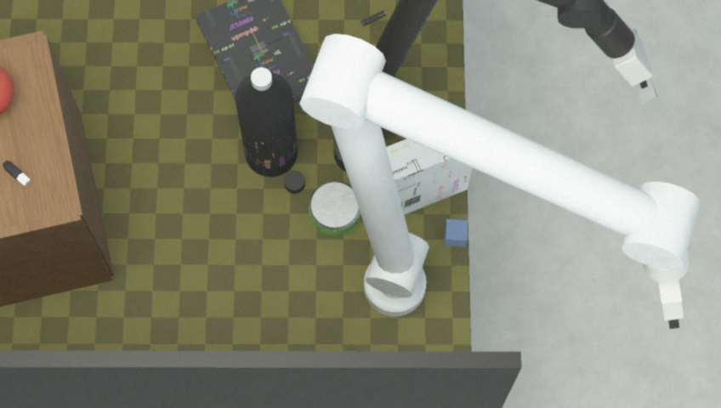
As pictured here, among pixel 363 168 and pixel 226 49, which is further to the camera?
pixel 226 49

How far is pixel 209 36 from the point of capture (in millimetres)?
2574

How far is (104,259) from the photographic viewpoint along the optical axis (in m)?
2.366

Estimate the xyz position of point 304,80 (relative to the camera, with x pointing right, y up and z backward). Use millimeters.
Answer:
(-93, 208, -2549)

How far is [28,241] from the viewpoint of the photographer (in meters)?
2.187

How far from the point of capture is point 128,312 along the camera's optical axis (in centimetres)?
243.5

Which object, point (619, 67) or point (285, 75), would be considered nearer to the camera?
point (619, 67)

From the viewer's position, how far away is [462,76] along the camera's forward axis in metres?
2.573

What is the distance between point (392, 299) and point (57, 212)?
0.560 m

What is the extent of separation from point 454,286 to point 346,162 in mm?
602

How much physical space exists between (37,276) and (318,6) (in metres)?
0.678

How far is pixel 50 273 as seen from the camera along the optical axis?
234.2cm

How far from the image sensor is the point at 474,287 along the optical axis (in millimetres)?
3130

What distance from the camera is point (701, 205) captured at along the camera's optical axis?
3.192 meters

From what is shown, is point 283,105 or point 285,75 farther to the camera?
point 285,75

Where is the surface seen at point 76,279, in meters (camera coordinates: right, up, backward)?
(-0.448, -0.119, -2.400)

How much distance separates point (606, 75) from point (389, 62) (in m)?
1.092
